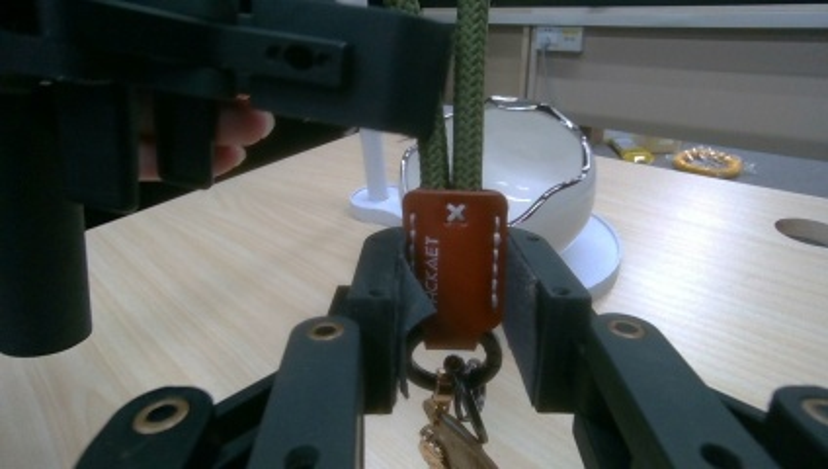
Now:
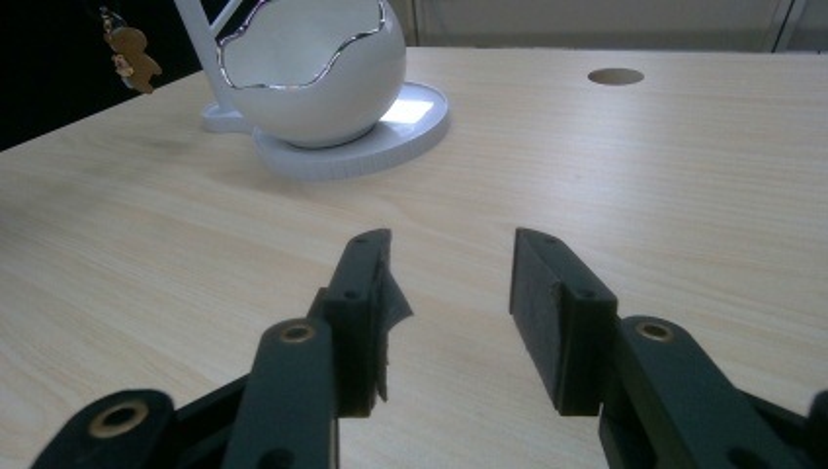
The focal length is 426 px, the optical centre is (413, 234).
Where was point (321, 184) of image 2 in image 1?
hidden
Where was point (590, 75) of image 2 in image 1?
[778, 224]
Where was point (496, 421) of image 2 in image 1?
out of view
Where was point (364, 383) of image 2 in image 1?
on the gripper
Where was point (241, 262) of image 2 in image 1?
[404, 412]
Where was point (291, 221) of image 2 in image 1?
hidden
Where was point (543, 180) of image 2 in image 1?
[757, 378]
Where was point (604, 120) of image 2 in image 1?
[817, 298]
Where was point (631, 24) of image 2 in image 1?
[765, 127]
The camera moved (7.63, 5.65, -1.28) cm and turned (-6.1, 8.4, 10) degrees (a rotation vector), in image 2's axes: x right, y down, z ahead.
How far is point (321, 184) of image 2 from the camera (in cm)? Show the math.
Same point in image 1: hidden, so can't triangulate
Depth ≈ 30.8 cm
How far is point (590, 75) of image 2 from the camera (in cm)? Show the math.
Same point in image 1: (778, 224)
Lens distortion: small
Corrected for the turn = (778, 224) rotated by (6.1, -8.4, -10) degrees = (676, 129)
Disparity in x = 676 - 590 = 86 px
Pixels from centre = 676 - 413 = 263 px
Depth = (focal length × move right - pixels from centre × move ahead) / disparity = (426 × 7.63 - 263 × (-1.28)) / 86 = (3250.38 - (-336.64)) / 86 = 3587.02 / 86 = 41.7 cm
